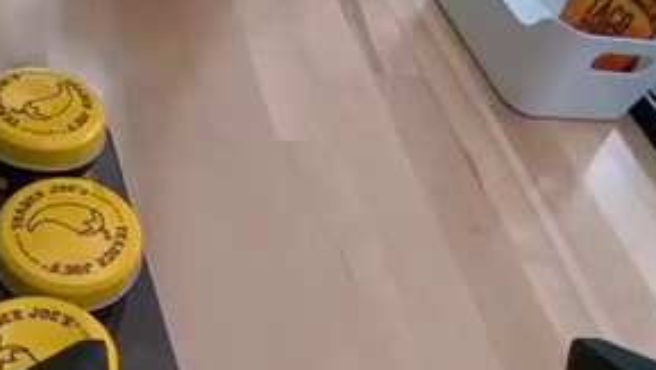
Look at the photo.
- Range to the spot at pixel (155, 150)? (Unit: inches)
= 17
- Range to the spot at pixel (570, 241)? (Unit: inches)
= 20
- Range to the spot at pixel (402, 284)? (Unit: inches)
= 17
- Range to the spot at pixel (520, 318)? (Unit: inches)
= 18
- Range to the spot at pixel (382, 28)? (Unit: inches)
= 25
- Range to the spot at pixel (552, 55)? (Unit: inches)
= 22
